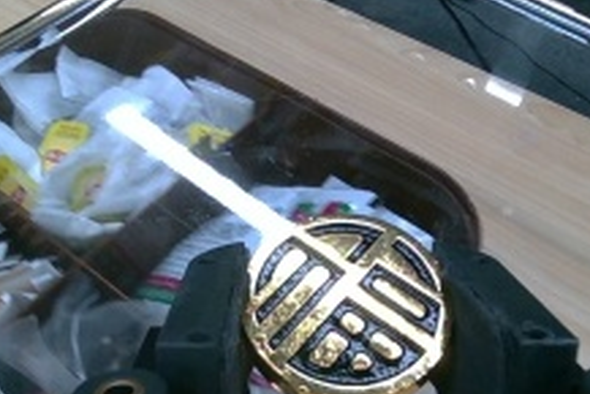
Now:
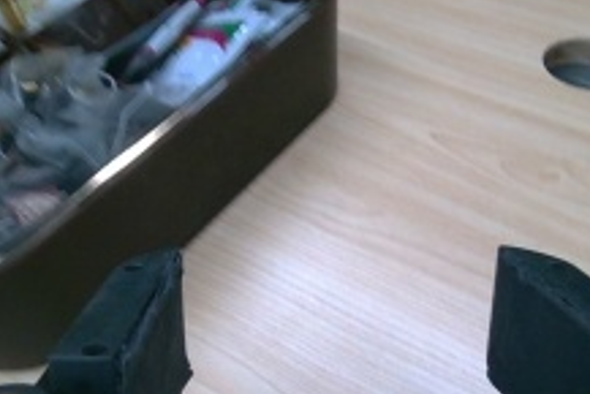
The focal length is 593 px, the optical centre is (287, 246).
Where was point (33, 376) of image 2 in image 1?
out of view
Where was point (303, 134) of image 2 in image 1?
hidden
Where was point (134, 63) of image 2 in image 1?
hidden
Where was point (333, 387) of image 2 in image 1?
out of view
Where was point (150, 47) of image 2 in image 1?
hidden
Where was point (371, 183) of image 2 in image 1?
out of view
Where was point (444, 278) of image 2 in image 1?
out of view
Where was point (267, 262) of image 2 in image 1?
out of view
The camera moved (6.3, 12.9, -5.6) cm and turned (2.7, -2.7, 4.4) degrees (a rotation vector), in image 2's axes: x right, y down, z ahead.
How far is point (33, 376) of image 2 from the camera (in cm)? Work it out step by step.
Match in image 1: out of view, so can't triangulate
Depth by eye: about 23.8 cm
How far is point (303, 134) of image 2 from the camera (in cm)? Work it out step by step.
Match in image 1: hidden, so can't triangulate
Depth by eye: about 31.7 cm
